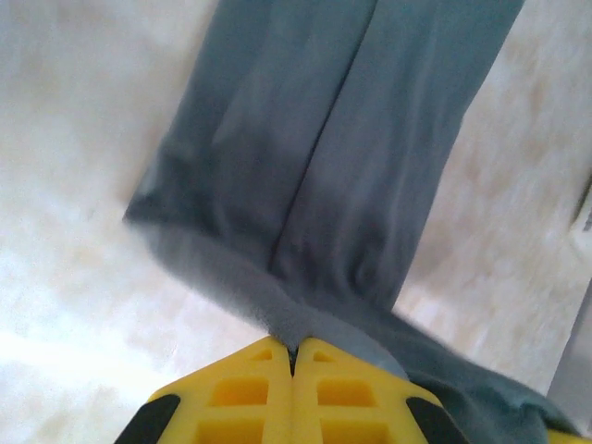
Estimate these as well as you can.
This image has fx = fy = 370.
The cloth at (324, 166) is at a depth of 0.25m.
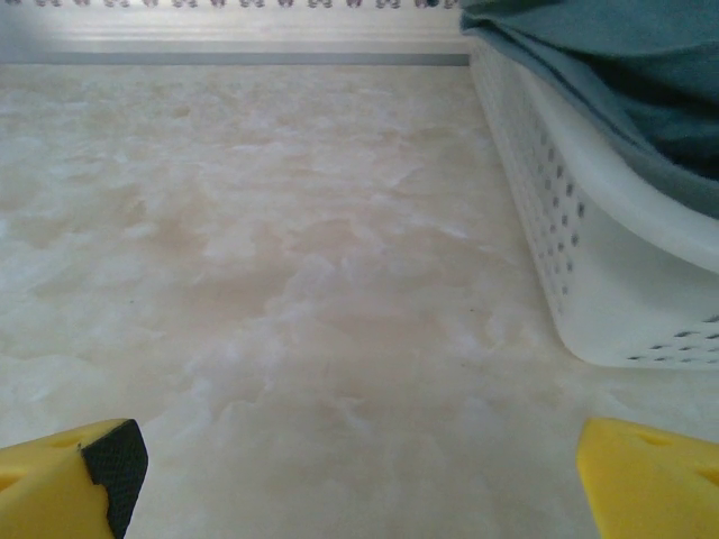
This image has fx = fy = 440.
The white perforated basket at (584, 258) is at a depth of 0.15m.
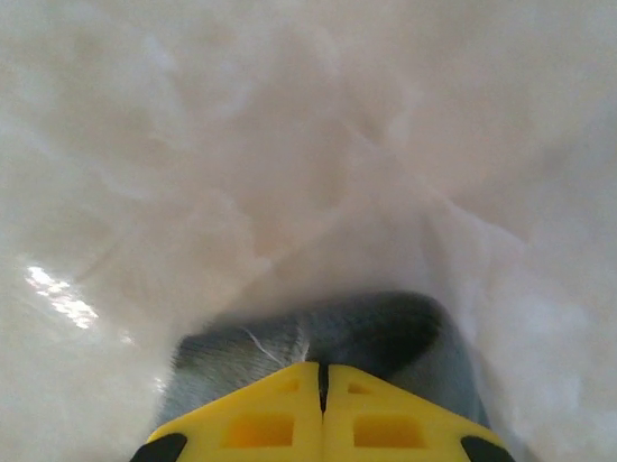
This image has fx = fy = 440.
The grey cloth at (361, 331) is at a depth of 0.10m.
